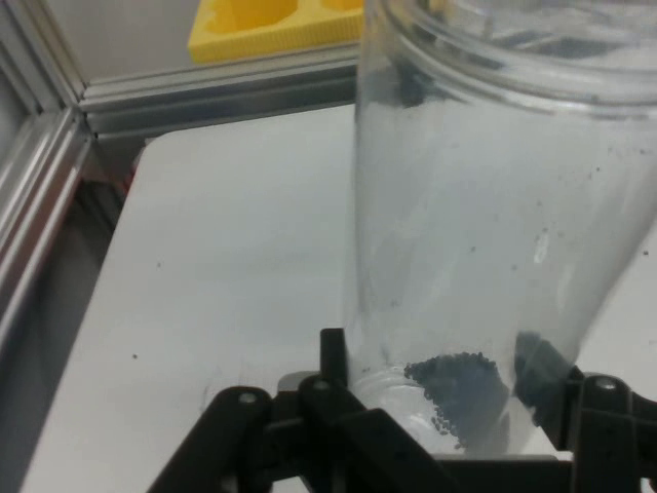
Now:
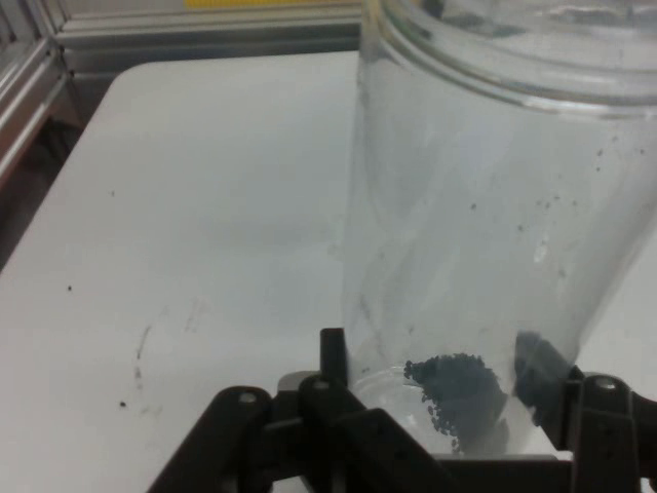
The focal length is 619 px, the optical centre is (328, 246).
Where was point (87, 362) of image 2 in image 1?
[164, 419]
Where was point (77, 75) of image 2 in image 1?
[101, 136]
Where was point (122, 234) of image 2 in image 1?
[175, 300]
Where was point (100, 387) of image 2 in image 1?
[178, 440]
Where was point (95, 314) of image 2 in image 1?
[164, 375]
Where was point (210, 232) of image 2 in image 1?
[250, 291]
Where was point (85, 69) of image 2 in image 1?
[107, 130]
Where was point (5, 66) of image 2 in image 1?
[37, 138]
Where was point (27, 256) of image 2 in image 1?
[96, 327]
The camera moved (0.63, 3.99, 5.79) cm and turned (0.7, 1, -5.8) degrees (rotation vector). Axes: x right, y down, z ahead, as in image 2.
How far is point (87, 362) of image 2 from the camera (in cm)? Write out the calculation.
In image 1: (164, 419)
Lens distortion: small
With the camera's turn undone = (164, 419) rotated by (-0.7, -1, 5.8) degrees = (135, 410)
Parallax in x = 135 - 87 = 48 px
Pixels from centre = 135 - 328 = -193 px
Depth = (focal length · move right - pixels from centre · move ahead) / parallax = (619 · 0.63 - (-193) · 5.79) / 48 = (389.97 - (-1117.47)) / 48 = 1507.44 / 48 = 31.4 cm
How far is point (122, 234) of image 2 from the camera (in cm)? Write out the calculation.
In image 1: (175, 300)
Lens distortion: small
With the camera's turn undone = (175, 300) rotated by (-0.7, -1, 5.8) degrees = (158, 291)
Parallax in y = 291 - 234 = 57 px
Pixels from centre = 291 - 246 = 45 px
Depth = (focal length · move down - pixels from centre · move ahead) / parallax = (619 · 3.99 - 45 · 5.79) / 57 = (2469.81 - 260.55) / 57 = 2209.26 / 57 = 38.8 cm
